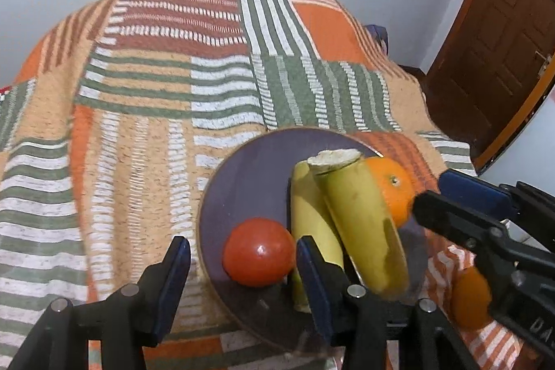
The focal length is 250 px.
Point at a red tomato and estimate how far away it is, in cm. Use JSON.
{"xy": [258, 252], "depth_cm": 14.1}
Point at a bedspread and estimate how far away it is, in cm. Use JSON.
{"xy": [162, 118], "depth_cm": 23.0}
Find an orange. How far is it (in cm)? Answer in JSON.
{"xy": [394, 187], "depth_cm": 16.4}
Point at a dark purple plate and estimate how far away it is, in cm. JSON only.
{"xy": [244, 179], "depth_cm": 19.8}
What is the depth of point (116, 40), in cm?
24.6
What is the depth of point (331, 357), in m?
0.136
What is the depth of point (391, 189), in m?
0.163
